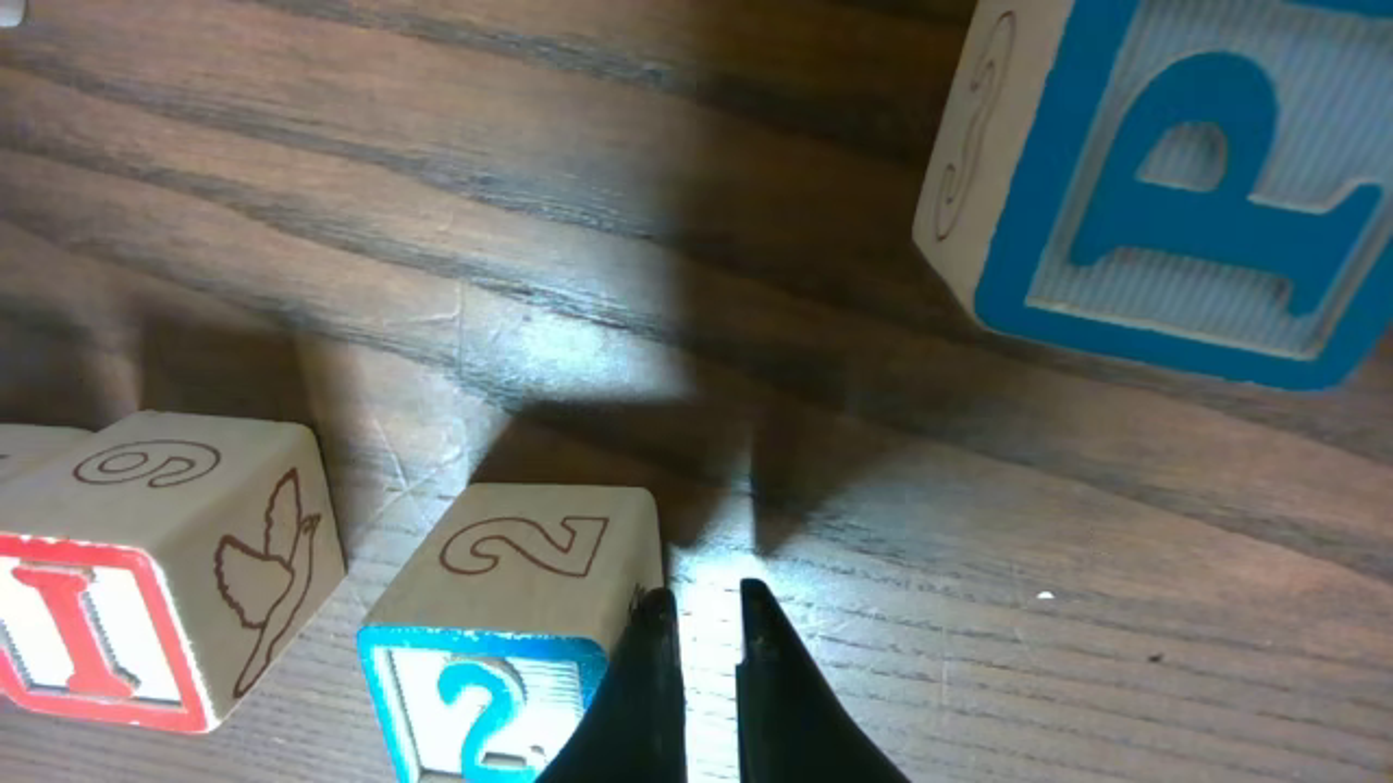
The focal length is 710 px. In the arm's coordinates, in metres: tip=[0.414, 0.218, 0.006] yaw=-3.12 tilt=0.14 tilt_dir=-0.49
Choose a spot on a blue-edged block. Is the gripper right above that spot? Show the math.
Blue-edged block: at (495, 620)
Going straight down, the gripper lands at: (699, 587)
Offset right in the picture ≈ -0.020 m
Offset up in the picture ≈ 0.014 m, ignoring height (the point only appears below the landing spot because of the viewpoint)
Picture right, in the arm's axes = (cos(yaw), sin(yaw)) = (cos(-3.12), sin(-3.12)) = (-1.000, -0.022)
Picture up, in the arm's axes = (-sin(yaw), cos(yaw)) = (0.022, -1.000)
Move = offset right × picture right + offset up × picture up = -0.020 × (-1.000, -0.022) + 0.014 × (0.022, -1.000) = (0.020, -0.014) m
New position = tip + move = (0.414, 0.218) + (0.020, -0.014) = (0.434, 0.204) m
Distance to move = √(0.020² + (-0.014)²) = 0.024 m
Lined up (within 0.02 m)? 0.024 ≥ 0.02, so no
